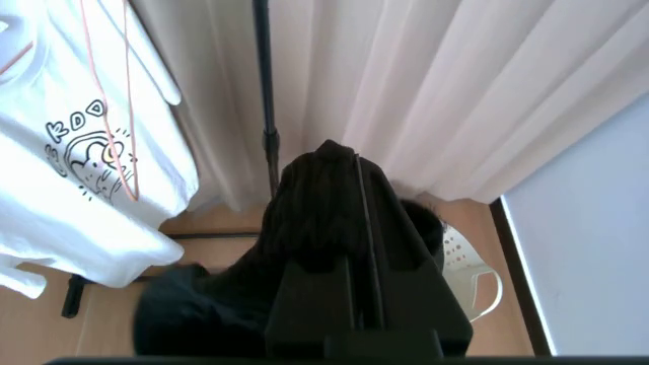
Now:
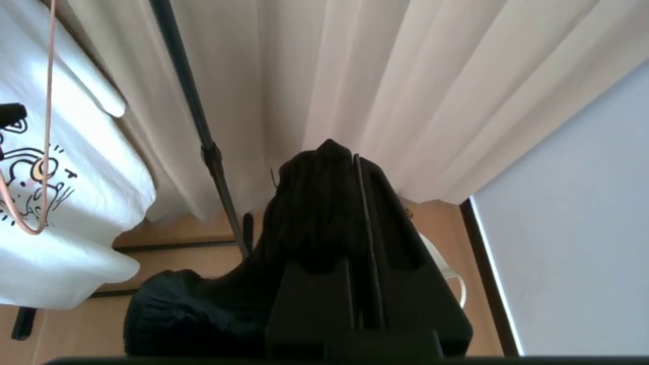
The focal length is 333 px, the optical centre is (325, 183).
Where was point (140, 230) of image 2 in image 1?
[179, 219]
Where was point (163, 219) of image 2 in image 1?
[200, 209]
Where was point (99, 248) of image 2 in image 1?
[152, 230]
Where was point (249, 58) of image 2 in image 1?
[301, 51]
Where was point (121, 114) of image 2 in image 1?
[177, 102]
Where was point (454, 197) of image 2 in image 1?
[484, 196]
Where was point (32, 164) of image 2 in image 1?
[104, 147]
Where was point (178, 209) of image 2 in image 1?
[215, 200]
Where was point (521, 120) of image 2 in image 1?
[560, 117]
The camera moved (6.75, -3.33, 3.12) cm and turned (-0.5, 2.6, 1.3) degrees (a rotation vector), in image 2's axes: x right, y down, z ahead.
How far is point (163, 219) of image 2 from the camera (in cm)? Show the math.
Match in image 1: (200, 209)
Lens distortion: small
Corrected for the turn = (200, 209) rotated by (0.5, -2.6, -1.3) degrees = (183, 210)
Disparity in x = 183 − 163 = 20 px
Pixels from centre = 183 − 325 = -142 px
Depth = (focal length × move right − pixels from centre × move ahead) / disparity = (333 × 6.75 − (-142) × 3.12) / 20 = (2247.75 − (-443.04)) / 20 = 2690.79 / 20 = 134.5 cm
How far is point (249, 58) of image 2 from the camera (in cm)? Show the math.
Match in image 1: (301, 51)
Lens distortion: small
Corrected for the turn = (301, 51) rotated by (0.5, -2.6, -1.3) degrees = (283, 48)
Disparity in x = 283 − 249 = 34 px
Pixels from centre = 283 − 325 = -42 px
Depth = (focal length × move right − pixels from centre × move ahead) / disparity = (333 × 6.75 − (-42) × 3.12) / 34 = (2247.75 − (-131.04)) / 34 = 2378.79 / 34 = 70.0 cm
